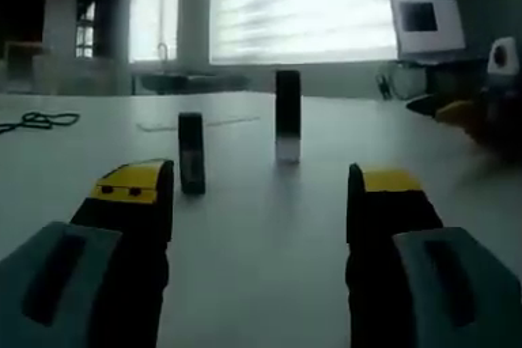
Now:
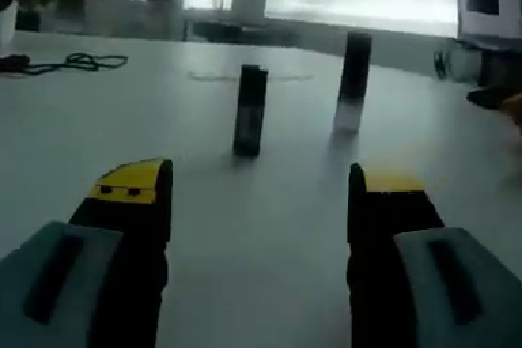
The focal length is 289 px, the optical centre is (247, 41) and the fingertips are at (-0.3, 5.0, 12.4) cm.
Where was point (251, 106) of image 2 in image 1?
[193, 150]
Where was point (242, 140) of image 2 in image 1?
[188, 182]
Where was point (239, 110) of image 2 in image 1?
[182, 155]
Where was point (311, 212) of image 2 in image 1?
[268, 240]
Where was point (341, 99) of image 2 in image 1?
[278, 134]
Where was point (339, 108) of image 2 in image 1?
[277, 141]
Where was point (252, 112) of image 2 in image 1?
[193, 155]
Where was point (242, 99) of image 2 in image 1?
[184, 145]
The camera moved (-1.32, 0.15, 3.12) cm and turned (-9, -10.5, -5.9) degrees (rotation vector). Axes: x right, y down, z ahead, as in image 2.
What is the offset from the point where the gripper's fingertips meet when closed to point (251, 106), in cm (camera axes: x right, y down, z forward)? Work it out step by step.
In image 1: (193, 150)
Lens distortion: too large to triangulate
Estimated depth: about 24.1 cm
Right of the camera = (x - centre x) * depth / focal length = (251 - 247) * 24.1 / 289 = 0.3 cm
Down from the camera = (y - centre y) * depth / focal length = (106 - 41) * 24.1 / 289 = 5.4 cm
From the fingertips = (right, down, depth) - fingertips = (0.3, 5.4, 24.1) - (-0.3, 5.0, 12.4) = (0.6, 0.4, 11.7) cm
Is that point where the fingertips would close? no
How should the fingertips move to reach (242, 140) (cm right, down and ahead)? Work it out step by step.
In image 1: (188, 182)
Lens distortion: too large to triangulate
Estimated depth: about 24.5 cm
Right of the camera: about -0.4 cm
Down from the camera: about 8.8 cm
From the fingertips = (right, down, depth) - fingertips = (-0.4, 8.8, 24.5) - (-0.3, 5.0, 12.4) = (-0.1, 3.8, 12.1) cm
Is that point where the fingertips would close? no
